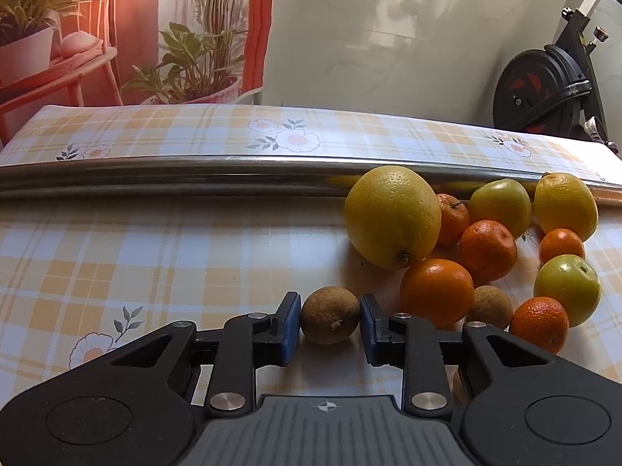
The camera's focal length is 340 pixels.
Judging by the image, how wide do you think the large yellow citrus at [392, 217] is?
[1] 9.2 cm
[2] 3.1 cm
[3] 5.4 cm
3
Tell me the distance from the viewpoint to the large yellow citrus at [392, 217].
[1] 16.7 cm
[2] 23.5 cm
1
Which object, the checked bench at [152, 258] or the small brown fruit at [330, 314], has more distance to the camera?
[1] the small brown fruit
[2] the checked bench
2
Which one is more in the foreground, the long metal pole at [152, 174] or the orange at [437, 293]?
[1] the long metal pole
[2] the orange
2
